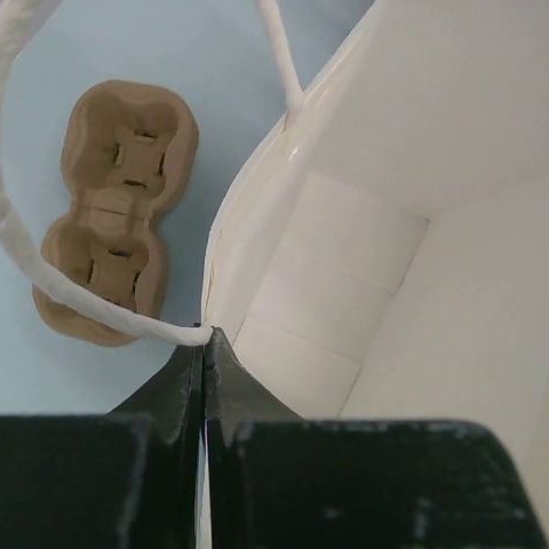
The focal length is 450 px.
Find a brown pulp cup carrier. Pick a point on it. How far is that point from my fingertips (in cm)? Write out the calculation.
Where the fingertips would meet: pixel (203, 331), depth ≈ 14.9 cm
Brown pulp cup carrier: pixel (132, 136), depth ≈ 39.6 cm
Forward = object depth − fingertip depth = 39.6 − 14.9 = 24.7 cm
Right of the fingertips ≈ -6.6 cm
Down from the fingertips ≈ -14.3 cm
Straight-line distance = √(forward² + right² + down²) = √(24.7² + (-6.6)² + (-14.3)²) = 29.3 cm
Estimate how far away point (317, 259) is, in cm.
35.5
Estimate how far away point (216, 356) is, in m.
0.11
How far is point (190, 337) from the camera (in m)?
0.12
